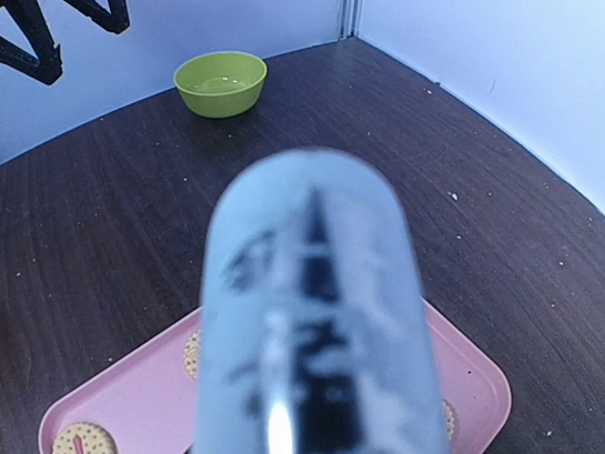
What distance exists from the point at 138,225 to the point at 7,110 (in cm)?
30.9

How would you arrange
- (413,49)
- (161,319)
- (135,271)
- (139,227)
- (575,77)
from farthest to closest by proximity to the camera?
(413,49) → (575,77) → (139,227) → (135,271) → (161,319)

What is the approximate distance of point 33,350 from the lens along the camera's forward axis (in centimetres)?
24.8

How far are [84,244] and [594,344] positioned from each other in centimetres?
49.5

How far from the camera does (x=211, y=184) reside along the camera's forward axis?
0.37 meters

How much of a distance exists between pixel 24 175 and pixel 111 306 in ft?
0.79

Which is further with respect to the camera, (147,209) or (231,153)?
(231,153)

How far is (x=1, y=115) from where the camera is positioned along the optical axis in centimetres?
39.5

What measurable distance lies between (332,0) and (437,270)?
0.53 m

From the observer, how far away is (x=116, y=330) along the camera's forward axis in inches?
10.58

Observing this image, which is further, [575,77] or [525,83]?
[525,83]

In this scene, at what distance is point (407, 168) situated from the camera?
0.40 meters

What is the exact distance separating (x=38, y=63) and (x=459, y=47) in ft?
1.76

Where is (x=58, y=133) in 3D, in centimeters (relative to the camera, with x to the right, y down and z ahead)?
(-36.4, -14.0, 46.9)

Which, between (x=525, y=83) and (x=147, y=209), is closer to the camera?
(x=147, y=209)

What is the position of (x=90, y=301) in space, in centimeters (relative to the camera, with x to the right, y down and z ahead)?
(-18.0, 6.3, 28.2)

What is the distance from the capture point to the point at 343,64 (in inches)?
21.46

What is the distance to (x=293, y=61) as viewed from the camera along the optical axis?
54.5 centimetres

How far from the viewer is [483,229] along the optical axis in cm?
35.2

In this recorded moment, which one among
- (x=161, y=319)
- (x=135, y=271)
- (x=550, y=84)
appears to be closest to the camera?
(x=161, y=319)

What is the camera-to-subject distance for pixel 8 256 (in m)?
0.30

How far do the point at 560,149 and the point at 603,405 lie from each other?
335 millimetres

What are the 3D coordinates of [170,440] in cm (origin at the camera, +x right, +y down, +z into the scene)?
(-9.0, 14.6, 21.8)
